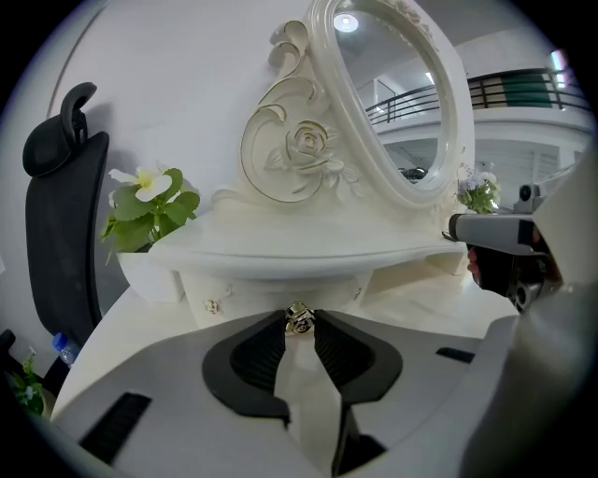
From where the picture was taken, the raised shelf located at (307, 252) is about 3.2 inches away.
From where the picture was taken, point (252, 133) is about 5.7 inches away.
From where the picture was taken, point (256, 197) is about 7.0 inches away.
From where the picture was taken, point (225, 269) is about 2.6 inches away.
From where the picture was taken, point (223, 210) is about 6.8 inches away.
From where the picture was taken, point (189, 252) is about 2.6 inches away.
